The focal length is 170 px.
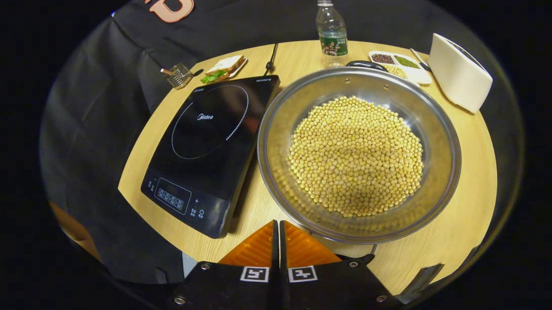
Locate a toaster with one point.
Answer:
[458,72]

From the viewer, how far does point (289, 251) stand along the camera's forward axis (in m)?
0.087

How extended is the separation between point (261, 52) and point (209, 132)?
1.513ft

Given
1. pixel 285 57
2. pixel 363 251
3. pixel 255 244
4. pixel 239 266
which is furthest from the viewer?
pixel 285 57

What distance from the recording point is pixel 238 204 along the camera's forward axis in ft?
0.784

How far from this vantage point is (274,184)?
18.3 centimetres

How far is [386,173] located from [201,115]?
0.337 meters

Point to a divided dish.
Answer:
[400,62]

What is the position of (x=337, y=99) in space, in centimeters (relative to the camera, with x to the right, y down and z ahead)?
(10.4, -10.6, 24.4)

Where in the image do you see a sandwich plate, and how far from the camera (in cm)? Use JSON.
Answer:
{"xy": [225, 67], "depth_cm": 39.7}

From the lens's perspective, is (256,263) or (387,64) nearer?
(256,263)

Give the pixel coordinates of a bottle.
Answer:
(331,29)

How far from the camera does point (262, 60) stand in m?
0.451

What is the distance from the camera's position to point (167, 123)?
0.414 m

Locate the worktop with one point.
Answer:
(463, 219)

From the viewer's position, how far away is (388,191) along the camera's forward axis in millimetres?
168

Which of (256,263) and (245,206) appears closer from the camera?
(256,263)

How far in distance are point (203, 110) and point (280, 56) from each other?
1.122ft

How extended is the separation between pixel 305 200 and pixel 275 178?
0.160 feet

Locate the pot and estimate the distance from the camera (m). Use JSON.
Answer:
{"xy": [357, 153], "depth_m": 0.206}

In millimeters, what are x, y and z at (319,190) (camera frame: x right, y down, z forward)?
(55, 52, 199)

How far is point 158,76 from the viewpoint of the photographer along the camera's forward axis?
686 millimetres

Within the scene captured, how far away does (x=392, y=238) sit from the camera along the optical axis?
0.100 m
